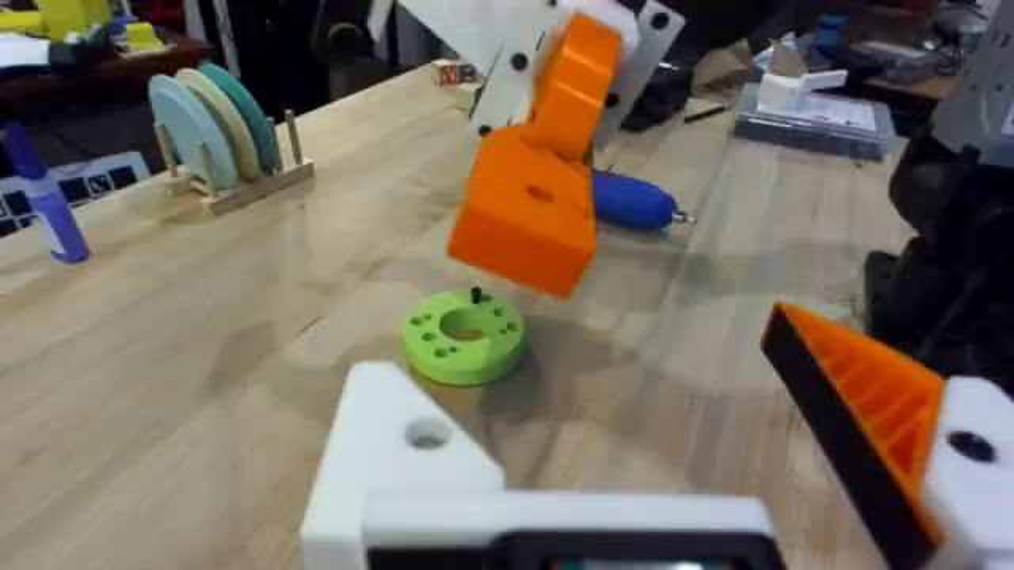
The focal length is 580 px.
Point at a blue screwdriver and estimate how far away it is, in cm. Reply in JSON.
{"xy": [636, 205], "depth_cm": 54.9}
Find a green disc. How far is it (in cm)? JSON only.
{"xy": [463, 334], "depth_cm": 42.9}
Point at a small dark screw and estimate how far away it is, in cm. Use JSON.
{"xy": [518, 60], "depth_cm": 27.4}
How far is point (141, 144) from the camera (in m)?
1.435
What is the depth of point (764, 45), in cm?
163.0
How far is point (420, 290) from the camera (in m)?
0.478
